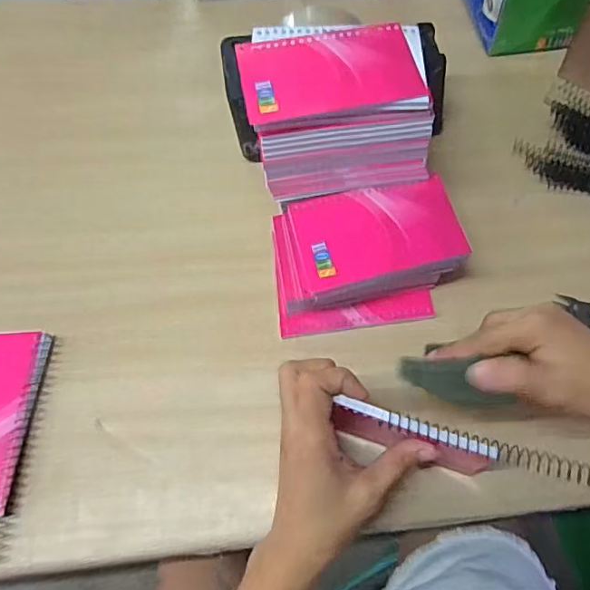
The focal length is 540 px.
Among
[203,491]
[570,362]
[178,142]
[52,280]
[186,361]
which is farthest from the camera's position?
[178,142]

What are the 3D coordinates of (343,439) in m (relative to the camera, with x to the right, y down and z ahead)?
(0.040, 0.107, 0.426)

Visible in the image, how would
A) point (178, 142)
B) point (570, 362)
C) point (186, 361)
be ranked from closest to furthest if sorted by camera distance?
point (570, 362) → point (186, 361) → point (178, 142)

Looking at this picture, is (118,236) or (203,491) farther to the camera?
(118,236)

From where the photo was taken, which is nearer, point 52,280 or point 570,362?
point 570,362

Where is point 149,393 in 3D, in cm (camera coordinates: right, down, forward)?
(-10.8, 7.3, 45.8)

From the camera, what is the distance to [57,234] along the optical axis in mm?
540

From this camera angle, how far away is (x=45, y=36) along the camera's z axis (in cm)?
63.6

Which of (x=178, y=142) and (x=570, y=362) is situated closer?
(x=570, y=362)

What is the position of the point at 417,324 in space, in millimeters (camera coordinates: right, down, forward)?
(106, 24, 452)

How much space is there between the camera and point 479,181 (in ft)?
1.669

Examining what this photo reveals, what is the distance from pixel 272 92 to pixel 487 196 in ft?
0.795

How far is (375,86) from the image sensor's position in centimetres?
38.1

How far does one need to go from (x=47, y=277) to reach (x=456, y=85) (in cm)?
44.1

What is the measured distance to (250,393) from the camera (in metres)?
0.446

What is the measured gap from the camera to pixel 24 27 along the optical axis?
64.1 cm

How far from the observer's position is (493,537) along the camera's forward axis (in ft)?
1.903

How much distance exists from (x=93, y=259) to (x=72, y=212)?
63 millimetres

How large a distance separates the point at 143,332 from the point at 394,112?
274mm

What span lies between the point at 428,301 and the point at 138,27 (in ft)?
1.514

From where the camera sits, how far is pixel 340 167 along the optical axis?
1.388 ft

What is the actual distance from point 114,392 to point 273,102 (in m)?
0.257

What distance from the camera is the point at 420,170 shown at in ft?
1.423
